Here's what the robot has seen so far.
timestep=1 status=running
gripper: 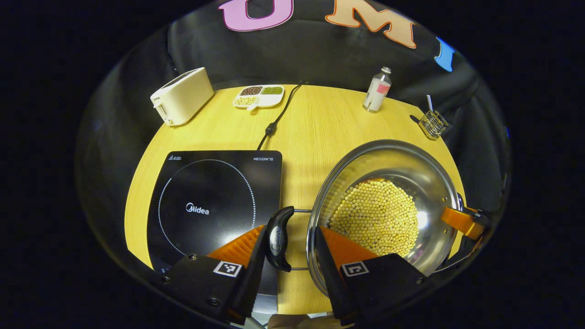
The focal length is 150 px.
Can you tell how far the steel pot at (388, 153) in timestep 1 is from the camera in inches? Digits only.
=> 6.7
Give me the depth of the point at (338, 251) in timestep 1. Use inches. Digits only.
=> 3.5
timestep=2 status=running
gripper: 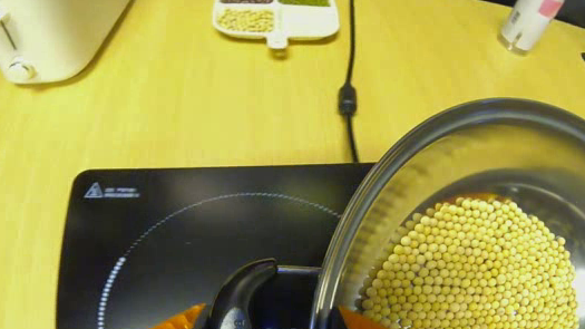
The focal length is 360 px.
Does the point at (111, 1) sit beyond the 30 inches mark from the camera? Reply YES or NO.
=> NO
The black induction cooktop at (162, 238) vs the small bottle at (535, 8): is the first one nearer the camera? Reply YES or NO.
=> YES
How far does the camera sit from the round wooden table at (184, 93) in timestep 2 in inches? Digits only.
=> 13.6
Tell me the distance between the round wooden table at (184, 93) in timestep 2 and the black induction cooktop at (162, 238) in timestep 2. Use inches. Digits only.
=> 7.5
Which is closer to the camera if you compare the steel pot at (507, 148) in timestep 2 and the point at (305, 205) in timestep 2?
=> steel pot at (507, 148) in timestep 2
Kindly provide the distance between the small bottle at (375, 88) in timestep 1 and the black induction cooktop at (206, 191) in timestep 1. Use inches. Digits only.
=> 20.5
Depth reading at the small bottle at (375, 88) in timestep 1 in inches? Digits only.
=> 13.0
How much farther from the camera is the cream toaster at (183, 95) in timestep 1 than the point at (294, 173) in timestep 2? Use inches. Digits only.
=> 2.0
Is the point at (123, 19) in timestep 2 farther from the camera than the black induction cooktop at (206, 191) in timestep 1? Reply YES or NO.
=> YES
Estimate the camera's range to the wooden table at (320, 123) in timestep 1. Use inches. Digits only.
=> 14.3
